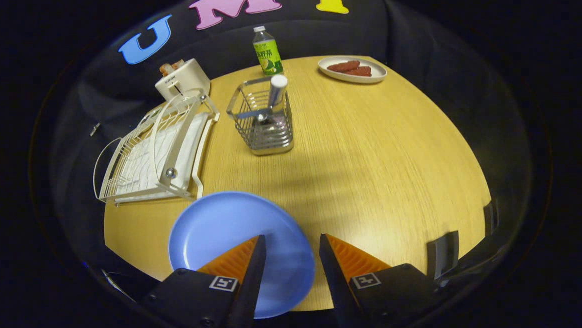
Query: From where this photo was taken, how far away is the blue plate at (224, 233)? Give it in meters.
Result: around 0.178 meters
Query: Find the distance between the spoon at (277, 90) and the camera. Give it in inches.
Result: around 5.0 inches
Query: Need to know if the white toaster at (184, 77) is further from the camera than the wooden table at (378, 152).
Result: yes
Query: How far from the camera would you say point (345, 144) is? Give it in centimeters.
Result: around 23.2 centimeters
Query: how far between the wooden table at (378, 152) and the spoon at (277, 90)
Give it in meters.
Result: around 0.172 meters
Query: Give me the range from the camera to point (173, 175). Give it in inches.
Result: around 6.7 inches
